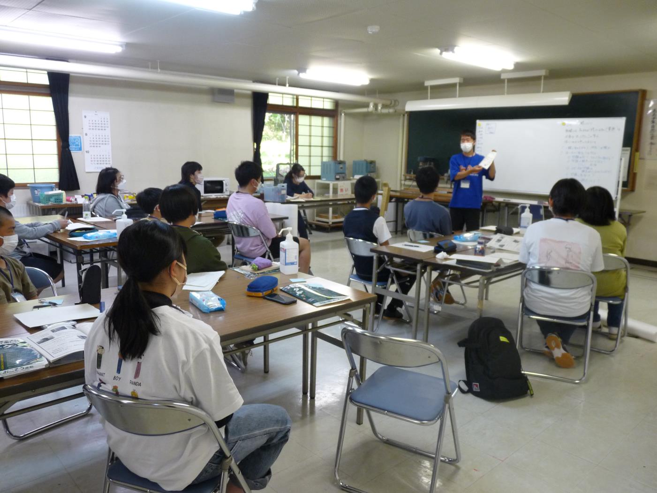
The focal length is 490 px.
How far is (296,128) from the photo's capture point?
873 centimetres

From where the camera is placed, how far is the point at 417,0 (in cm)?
345

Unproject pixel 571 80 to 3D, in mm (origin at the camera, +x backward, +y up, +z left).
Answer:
(-6684, 2263, -3311)

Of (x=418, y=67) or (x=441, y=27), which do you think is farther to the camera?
(x=418, y=67)

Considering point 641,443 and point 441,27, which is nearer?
point 641,443

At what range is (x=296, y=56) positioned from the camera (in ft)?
18.7

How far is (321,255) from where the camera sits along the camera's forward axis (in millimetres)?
6355

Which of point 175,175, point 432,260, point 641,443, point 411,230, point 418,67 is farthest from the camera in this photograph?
point 175,175

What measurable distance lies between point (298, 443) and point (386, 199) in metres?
5.69

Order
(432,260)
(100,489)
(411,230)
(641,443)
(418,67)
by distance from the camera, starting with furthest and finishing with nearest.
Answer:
1. (418,67)
2. (411,230)
3. (432,260)
4. (641,443)
5. (100,489)

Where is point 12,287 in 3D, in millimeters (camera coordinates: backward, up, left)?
(-2572, -214, 1658)

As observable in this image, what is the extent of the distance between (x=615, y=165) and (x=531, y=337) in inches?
134

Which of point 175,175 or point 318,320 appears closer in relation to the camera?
point 318,320

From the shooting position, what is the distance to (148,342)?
49.0 inches

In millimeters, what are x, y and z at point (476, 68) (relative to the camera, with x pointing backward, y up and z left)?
(-6121, 2219, -1844)

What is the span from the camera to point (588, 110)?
6.39 meters

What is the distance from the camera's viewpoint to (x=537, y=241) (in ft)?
10.2

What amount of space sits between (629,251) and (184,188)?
6229 millimetres

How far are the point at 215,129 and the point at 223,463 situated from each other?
6963mm

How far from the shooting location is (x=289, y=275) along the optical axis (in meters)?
2.57

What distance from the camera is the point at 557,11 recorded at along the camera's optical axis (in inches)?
144

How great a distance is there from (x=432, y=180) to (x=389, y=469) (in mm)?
2405

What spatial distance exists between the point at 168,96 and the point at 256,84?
1.32 m
